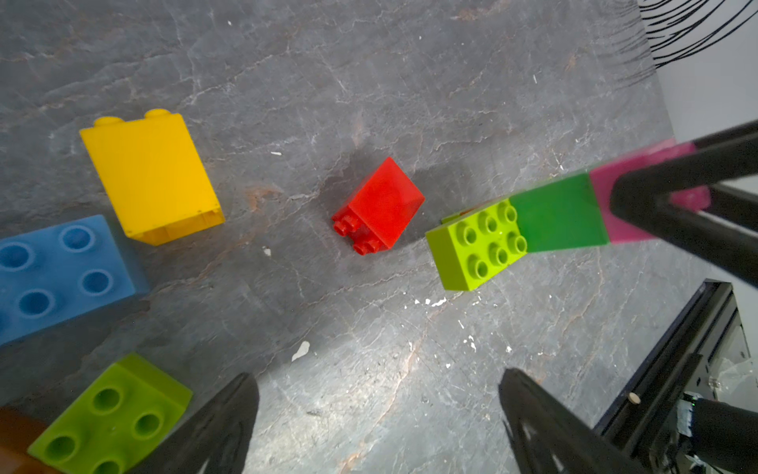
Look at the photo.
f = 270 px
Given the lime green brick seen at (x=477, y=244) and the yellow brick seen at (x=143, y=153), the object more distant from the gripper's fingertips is the yellow brick.
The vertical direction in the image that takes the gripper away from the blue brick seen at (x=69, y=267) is down.
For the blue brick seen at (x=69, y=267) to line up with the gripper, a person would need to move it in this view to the right.
